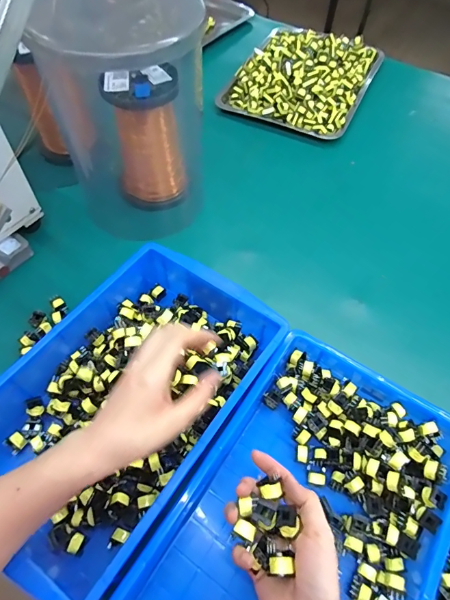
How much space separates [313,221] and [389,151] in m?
0.20

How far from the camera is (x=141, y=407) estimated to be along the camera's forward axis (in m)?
0.31

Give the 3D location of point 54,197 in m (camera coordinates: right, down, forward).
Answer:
(-0.313, -0.188, 0.706)

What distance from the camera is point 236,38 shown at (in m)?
1.01

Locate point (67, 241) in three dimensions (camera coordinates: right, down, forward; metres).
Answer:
(-0.283, -0.105, 0.690)

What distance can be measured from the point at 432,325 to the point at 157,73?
62.1cm

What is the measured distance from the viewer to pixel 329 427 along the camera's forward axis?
0.46m

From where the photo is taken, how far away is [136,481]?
427mm

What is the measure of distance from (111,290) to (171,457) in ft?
0.73

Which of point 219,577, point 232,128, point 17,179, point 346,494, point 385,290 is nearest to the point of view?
point 219,577

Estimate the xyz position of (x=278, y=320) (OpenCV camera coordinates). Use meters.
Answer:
(0.066, 0.025, 0.472)

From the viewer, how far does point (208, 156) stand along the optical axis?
0.79 meters

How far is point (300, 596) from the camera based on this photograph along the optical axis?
292 millimetres

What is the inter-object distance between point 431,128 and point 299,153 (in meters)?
0.28

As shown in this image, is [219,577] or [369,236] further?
[369,236]

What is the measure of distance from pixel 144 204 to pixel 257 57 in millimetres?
469

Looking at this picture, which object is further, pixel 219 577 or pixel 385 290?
pixel 385 290

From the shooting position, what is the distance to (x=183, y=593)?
0.39 metres

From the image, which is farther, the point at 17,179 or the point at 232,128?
the point at 232,128

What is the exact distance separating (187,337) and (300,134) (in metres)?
0.63

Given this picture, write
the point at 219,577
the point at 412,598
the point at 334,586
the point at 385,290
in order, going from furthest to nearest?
1. the point at 385,290
2. the point at 219,577
3. the point at 412,598
4. the point at 334,586

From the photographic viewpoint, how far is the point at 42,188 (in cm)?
70.2

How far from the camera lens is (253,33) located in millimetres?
1033
